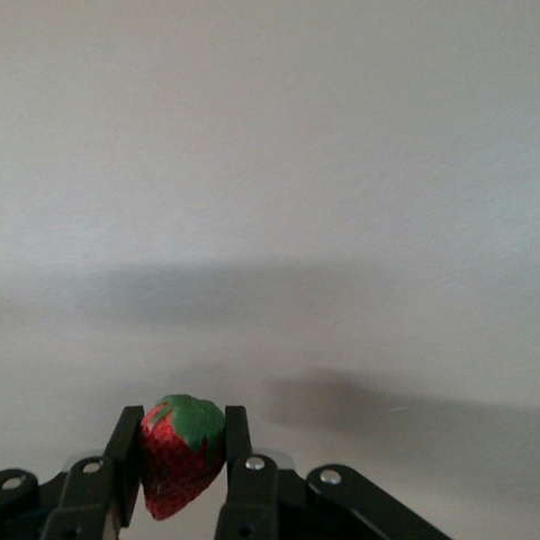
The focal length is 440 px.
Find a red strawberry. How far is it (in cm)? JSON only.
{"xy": [179, 461], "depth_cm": 13.4}
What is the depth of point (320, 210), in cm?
19.9
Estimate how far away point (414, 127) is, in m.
0.18
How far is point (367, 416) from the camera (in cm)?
19.4
